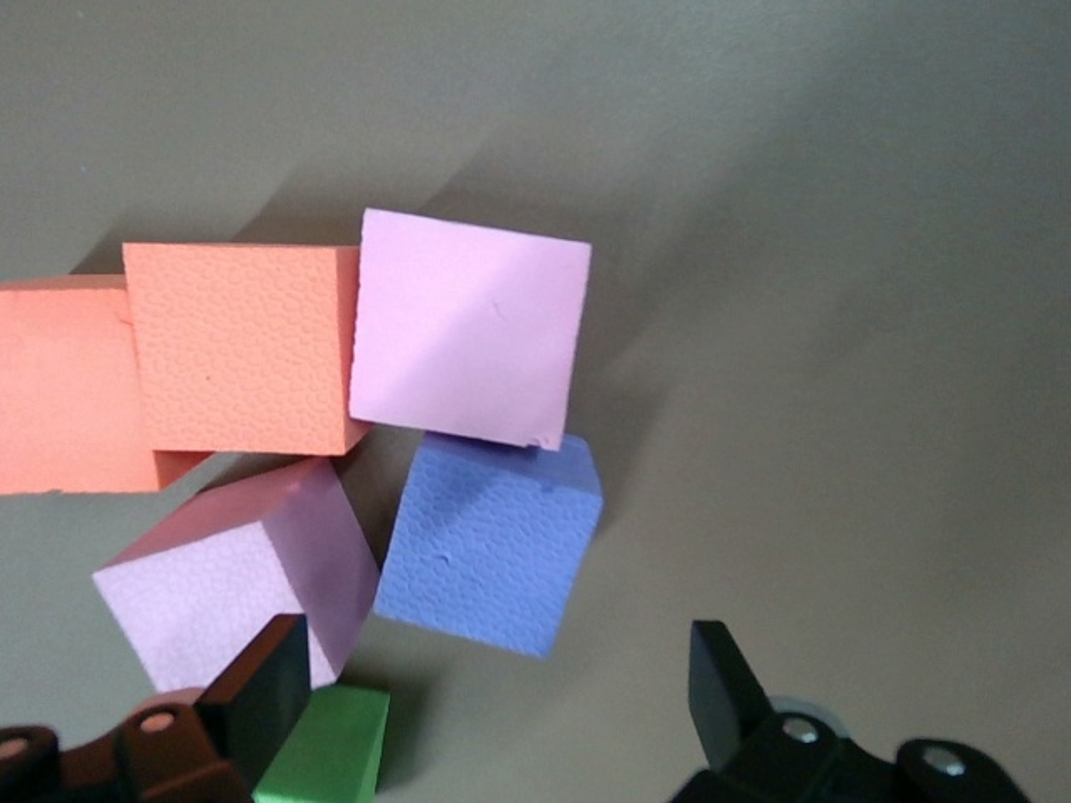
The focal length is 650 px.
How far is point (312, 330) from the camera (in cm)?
18.3
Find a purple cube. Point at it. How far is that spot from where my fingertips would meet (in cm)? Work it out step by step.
Where the fingertips would meet: at (500, 653), depth ≈ 16.4 cm
Purple cube: at (489, 544), depth ≈ 20.2 cm
Ahead = object depth − fingertip depth = 20.2 − 16.4 = 3.8 cm
Right of the fingertips ≈ -0.6 cm
Down from the fingertips ≈ -2.0 cm
Straight-line distance = √(ahead² + right² + down²) = √(3.8² + (-0.6)² + (-2.0)²) = 4.3 cm
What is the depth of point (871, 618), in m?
0.276
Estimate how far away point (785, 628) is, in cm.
27.7
